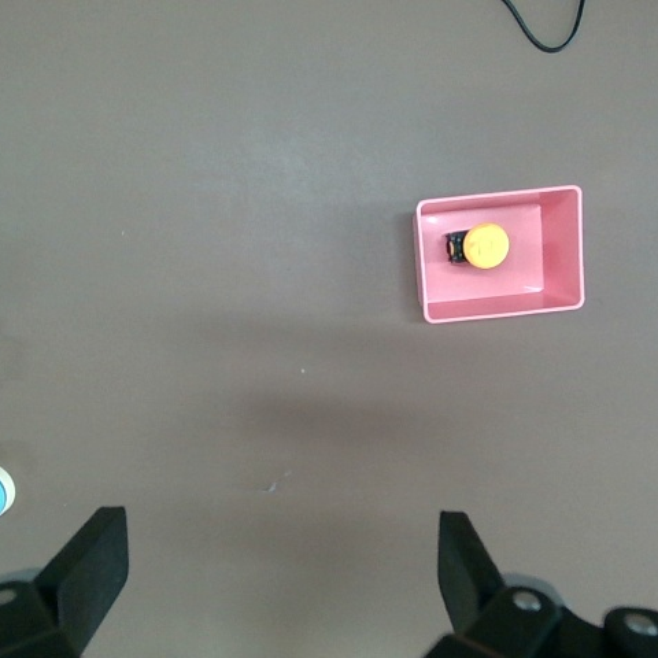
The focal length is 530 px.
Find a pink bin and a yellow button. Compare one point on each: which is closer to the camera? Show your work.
Pink bin: pixel (540, 280), depth ~ 53.8 cm
Yellow button: pixel (485, 247), depth ~ 45.4 cm
Depths: 45.4 < 53.8
Closer to the camera: yellow button
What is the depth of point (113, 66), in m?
0.509
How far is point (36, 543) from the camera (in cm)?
58.8
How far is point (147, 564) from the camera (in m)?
0.592
